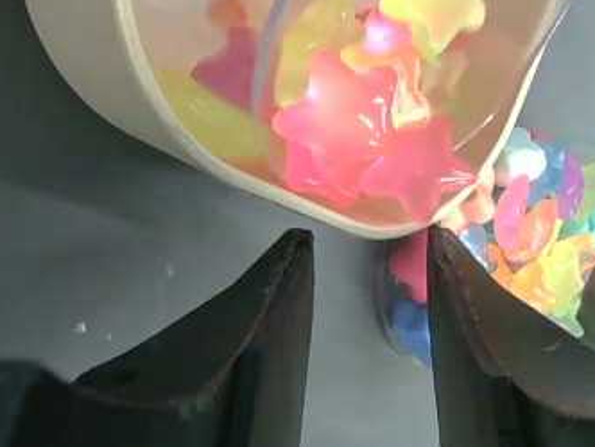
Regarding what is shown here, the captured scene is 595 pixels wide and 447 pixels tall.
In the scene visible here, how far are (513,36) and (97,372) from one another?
117mm

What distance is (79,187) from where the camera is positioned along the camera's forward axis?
0.455 feet

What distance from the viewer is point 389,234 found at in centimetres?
13.5

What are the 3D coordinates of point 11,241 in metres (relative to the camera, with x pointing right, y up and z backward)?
(-0.052, -0.003, -0.134)

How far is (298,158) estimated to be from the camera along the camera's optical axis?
0.395 ft

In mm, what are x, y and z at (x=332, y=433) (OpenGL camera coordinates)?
(11, -62, -216)

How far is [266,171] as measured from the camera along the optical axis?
0.373ft

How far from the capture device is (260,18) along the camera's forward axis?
0.421 feet

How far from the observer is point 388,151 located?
0.14 m

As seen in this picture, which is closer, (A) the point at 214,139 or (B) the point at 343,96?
(A) the point at 214,139

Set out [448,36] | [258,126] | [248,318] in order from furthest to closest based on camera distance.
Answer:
[448,36] > [258,126] > [248,318]

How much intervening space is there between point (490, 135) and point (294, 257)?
5.5 cm

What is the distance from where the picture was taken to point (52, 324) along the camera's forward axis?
0.475ft

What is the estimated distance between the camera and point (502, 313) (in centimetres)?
9.6

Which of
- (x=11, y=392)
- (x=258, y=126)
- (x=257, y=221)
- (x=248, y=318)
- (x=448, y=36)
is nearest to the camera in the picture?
(x=11, y=392)

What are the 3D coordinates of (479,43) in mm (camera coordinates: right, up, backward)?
(42, 42, -157)

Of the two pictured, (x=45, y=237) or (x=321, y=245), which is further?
(x=321, y=245)

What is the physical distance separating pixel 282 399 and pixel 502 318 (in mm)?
32

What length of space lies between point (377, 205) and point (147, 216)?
0.05m

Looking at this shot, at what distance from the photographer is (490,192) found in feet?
0.63

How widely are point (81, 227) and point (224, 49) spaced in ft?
0.15

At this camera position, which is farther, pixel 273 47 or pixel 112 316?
pixel 112 316
